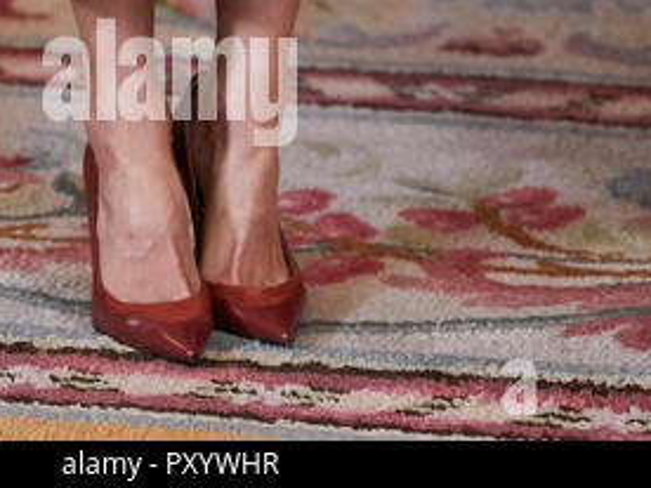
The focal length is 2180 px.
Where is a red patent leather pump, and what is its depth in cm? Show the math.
Pixel: (241, 298)
Endpoints: (173, 126), (279, 343)
Span in pixels = √((279 − 173)² + (343 − 126)²) = 242 px
Real span ≈ 18.0 cm
Distance from the camera = focal length × real span ÷ span in pixels = 2180 × 18.0 ÷ 242 = 162.1 cm
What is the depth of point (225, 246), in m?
1.635
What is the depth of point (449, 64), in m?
2.156
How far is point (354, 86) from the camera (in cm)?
208.9
